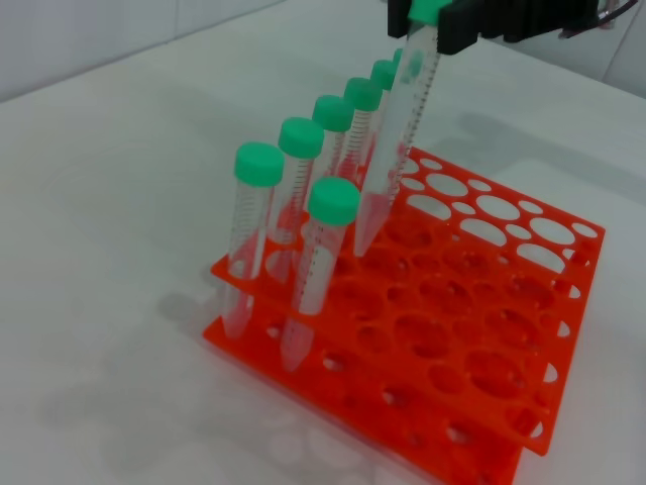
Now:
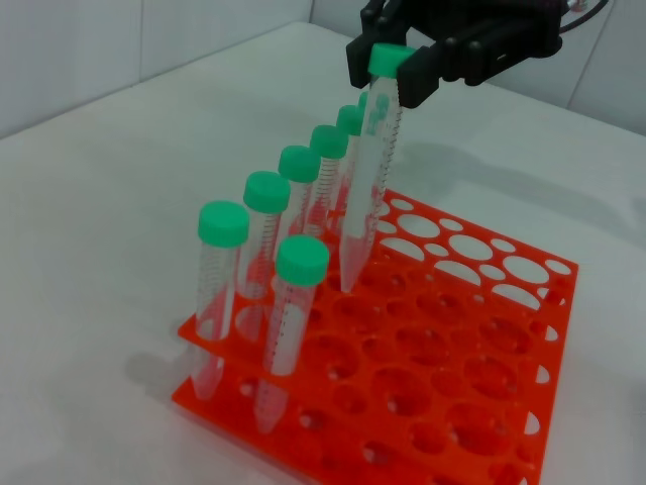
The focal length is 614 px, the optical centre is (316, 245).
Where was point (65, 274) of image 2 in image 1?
[102, 217]
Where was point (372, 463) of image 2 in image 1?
[391, 404]
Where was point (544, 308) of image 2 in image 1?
[568, 268]
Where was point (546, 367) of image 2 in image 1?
[567, 323]
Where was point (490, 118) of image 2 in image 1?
[523, 87]
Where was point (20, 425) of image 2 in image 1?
[60, 352]
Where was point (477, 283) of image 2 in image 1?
[503, 243]
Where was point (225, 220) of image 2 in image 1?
[261, 160]
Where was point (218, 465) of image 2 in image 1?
[245, 398]
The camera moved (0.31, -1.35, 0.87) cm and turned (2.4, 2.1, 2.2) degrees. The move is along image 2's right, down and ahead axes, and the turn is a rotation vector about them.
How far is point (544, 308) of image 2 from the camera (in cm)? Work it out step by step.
In image 1: (568, 268)
Lens distortion: small
With the camera's turn undone = (568, 268) rotated by (-2.4, -2.1, -2.2) degrees = (544, 284)
Shift in y = 284 − 308 = -24 px
Pixels from centre = 284 − 245 = 39 px
Depth = (focal length × move down − pixels from centre × move ahead) ÷ shift = (614 × (-1.35) − 39 × 0.87) ÷ (-24) = (-828.9 − 33.93) ÷ (-24) = -862.83 ÷ (-24) = 36.0 cm
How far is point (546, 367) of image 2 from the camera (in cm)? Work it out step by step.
In image 1: (567, 323)
Lens distortion: small
With the camera's turn undone = (567, 323) rotated by (-2.4, -2.1, -2.2) degrees = (546, 339)
Shift in y = 339 − 367 = -28 px
Pixels from centre = 339 − 245 = 94 px
Depth = (focal length × move down − pixels from centre × move ahead) ÷ shift = (614 × (-1.35) − 94 × 0.87) ÷ (-28) = (-828.9 − 81.78) ÷ (-28) = -910.68 ÷ (-28) = 32.5 cm
